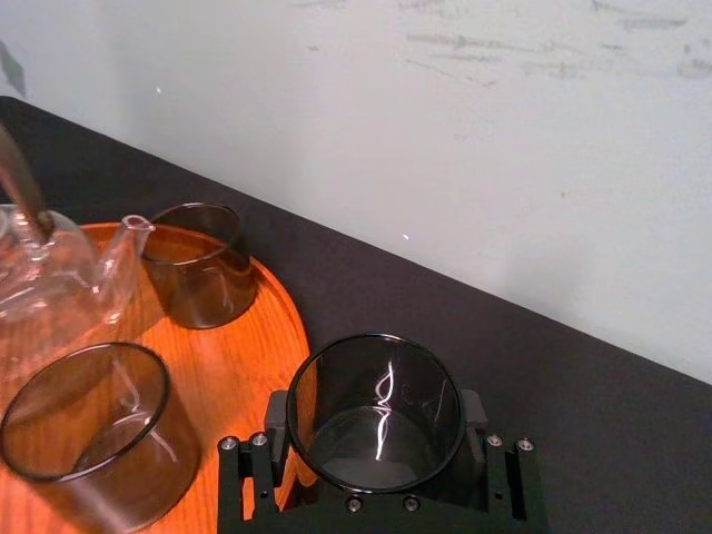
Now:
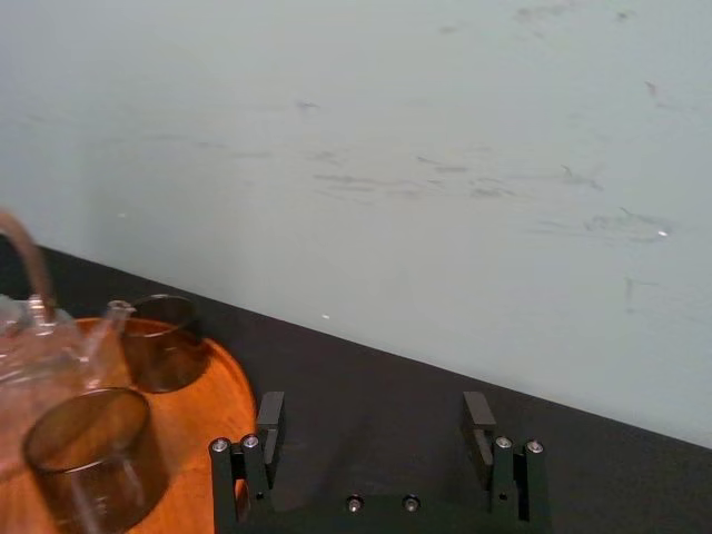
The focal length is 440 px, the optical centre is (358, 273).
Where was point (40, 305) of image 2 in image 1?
[26, 221]
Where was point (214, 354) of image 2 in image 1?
[263, 281]
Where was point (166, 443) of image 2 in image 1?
[202, 400]
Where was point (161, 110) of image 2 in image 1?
out of view
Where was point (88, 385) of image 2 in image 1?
[107, 319]
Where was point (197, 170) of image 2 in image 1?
[243, 28]
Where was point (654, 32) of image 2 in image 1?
out of view
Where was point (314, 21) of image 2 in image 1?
out of view
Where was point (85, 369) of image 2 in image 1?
[99, 302]
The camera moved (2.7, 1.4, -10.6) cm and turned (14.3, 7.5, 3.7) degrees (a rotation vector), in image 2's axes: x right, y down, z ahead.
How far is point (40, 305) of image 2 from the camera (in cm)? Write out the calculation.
Match in image 1: (26, 221)
Lens distortion: small
Corrected for the turn = (26, 221) rotated by (-14.3, -7.5, -3.7) degrees = (-78, 358)
Shift in x = -78 - 40 = -118 px
Pixels from centre = -78 - 358 = -436 px
Depth = (focal length · move right - pixels from centre · move ahead) / shift = (440 · 2.7 - (-436) · (-10.6)) / (-118) = (1188 - 4621.6) / (-118) = -3433.6 / (-118) = 29.1 cm
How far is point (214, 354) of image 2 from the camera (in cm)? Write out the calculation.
Match in image 1: (263, 281)
Lens distortion: small
Corrected for the turn = (263, 281) rotated by (-14.3, -7.5, -3.7) degrees = (200, 405)
Shift in y = 405 - 354 = 51 px
Pixels from centre = 405 - 273 = 132 px
Depth = (focal length · move down - pixels from centre · move ahead) / shift = (440 · 1.4 - 132 · (-10.6)) / 51 = (616 - (-1399.2)) / 51 = 2015.2 / 51 = 39.5 cm
